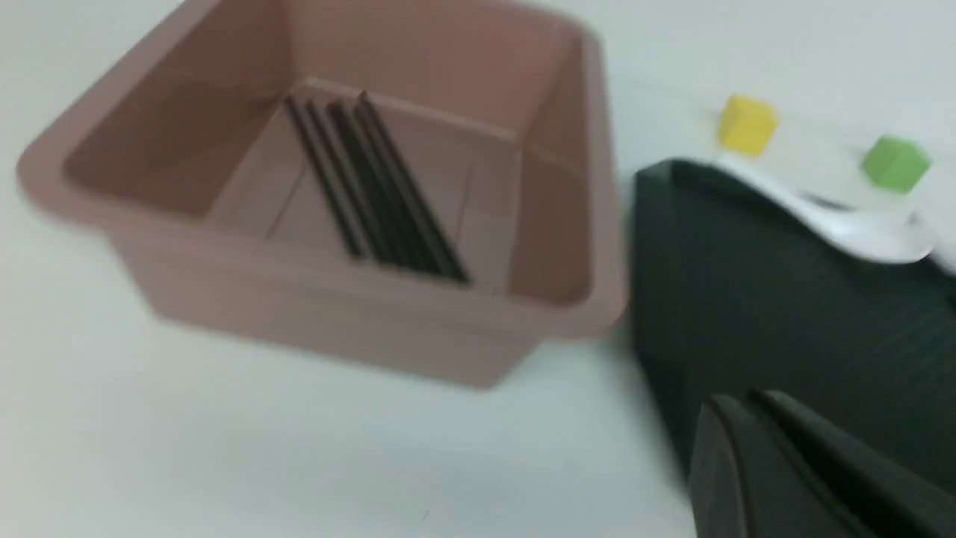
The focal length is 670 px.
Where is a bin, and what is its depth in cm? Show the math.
Position in the image: (358, 328)
Edges: (26, 193), (617, 193)
Apparent size = 617 - 26 = 591 px
True size ≈ 23.5 cm
Depth = focal length · true size / apparent size = 670 · 23.5 / 591 = 26.6 cm
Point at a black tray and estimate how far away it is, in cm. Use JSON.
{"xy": [784, 314], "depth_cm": 42.4}
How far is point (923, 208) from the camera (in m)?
0.587
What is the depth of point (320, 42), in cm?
45.8
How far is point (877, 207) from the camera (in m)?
0.570
